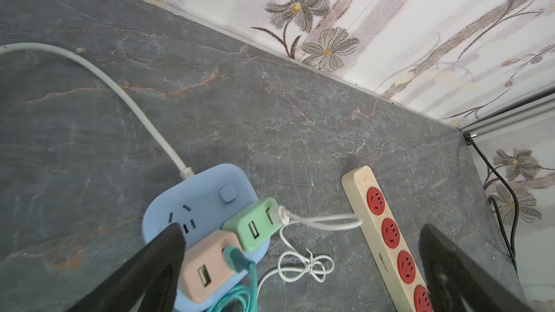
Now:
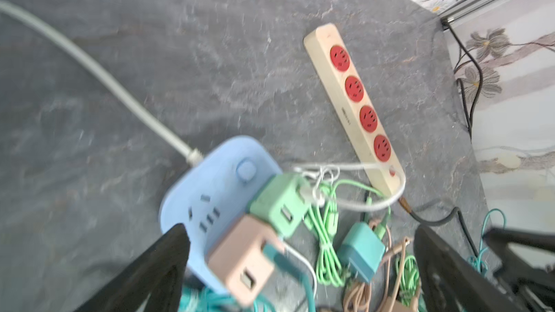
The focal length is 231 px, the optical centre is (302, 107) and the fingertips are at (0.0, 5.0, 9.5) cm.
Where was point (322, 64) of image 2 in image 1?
[359, 206]
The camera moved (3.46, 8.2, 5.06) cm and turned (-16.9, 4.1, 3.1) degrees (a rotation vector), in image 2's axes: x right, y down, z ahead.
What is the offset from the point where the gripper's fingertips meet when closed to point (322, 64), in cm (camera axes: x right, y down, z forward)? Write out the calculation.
Match in image 1: (359, 206)
Lens distortion: small, but non-square pixels can throw off triangulation
Estimated depth: about 31.4 cm
Right of the camera: about 2.7 cm
Down from the camera: about -5.5 cm
From the fingertips = (right, down, depth) - fingertips = (2.7, -5.5, 31.4) - (0.0, 5.0, 9.5) = (2.7, -10.5, 21.9) cm
Would closing now pinch that exact spot? no
